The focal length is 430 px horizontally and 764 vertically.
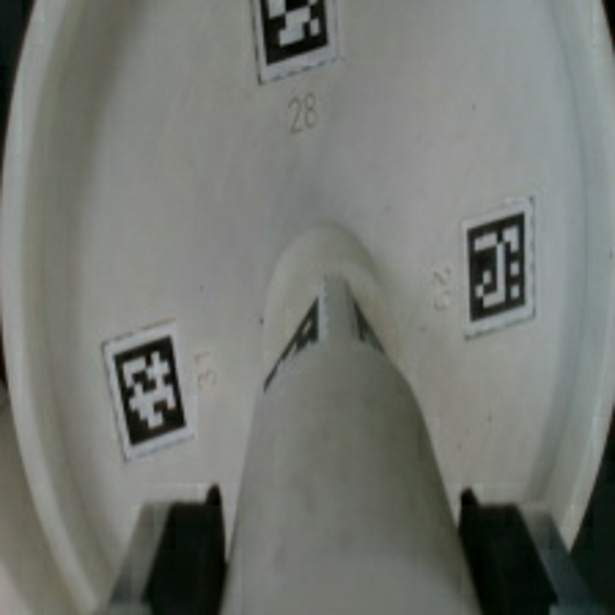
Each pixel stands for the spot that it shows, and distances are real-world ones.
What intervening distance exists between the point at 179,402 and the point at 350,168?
0.07 m

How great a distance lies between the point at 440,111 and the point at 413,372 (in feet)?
0.17

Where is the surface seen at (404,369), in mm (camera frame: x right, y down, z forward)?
(33, 13, 155)

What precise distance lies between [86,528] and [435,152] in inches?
5.51

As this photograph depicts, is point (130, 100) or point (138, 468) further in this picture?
point (138, 468)

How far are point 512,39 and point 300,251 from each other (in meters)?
0.08

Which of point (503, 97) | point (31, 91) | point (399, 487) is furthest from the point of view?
point (503, 97)

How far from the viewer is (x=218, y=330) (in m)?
0.15

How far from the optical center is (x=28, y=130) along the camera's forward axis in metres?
0.12

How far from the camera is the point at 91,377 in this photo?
0.15m

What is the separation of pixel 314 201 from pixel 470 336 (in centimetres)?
6.2

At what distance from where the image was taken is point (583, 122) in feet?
0.46

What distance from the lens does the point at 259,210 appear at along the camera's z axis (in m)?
0.14

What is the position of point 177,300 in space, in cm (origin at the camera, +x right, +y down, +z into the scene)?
(-4.5, 0.0, 14.6)

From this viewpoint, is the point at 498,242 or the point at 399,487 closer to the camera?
the point at 399,487

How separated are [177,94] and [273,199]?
0.04 meters

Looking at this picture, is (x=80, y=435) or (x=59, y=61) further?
(x=80, y=435)

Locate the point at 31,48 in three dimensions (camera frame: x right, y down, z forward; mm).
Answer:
(-76, -39, 118)

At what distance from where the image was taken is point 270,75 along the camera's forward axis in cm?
13.6

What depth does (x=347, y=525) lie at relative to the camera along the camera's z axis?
0.06 m

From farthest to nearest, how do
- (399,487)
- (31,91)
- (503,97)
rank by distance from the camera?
(503,97), (31,91), (399,487)

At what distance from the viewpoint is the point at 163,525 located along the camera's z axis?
0.08 metres

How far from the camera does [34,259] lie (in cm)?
13.4
